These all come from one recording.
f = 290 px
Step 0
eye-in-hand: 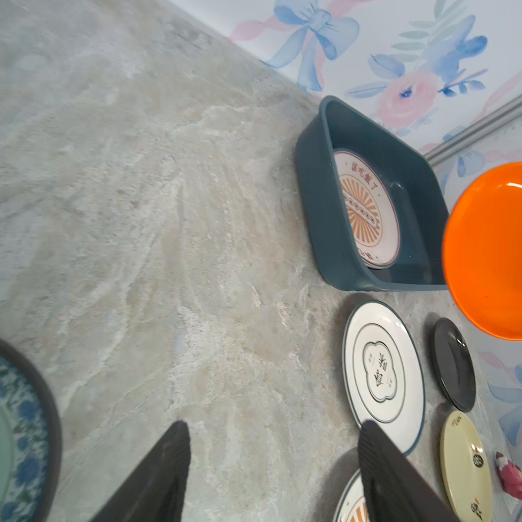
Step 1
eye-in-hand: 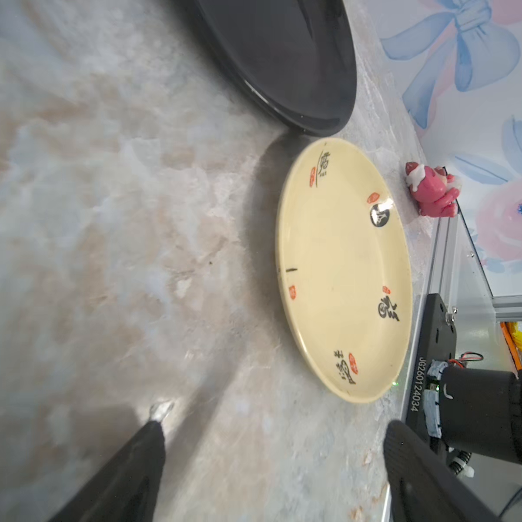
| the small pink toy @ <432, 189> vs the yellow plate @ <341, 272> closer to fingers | The yellow plate. |
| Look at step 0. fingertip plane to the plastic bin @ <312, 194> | 301 millimetres. |
